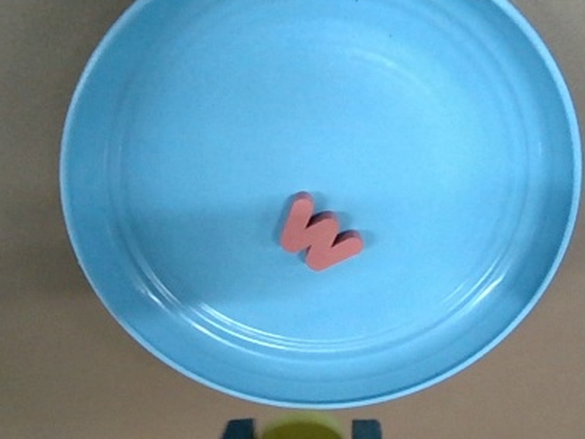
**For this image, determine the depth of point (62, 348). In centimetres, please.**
29.4 cm

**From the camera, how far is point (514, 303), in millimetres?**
251 mm

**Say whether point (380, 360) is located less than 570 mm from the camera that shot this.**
Yes

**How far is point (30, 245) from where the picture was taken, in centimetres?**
27.0 cm

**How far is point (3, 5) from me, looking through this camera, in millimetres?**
226 mm

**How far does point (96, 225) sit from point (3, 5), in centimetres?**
8.6 cm

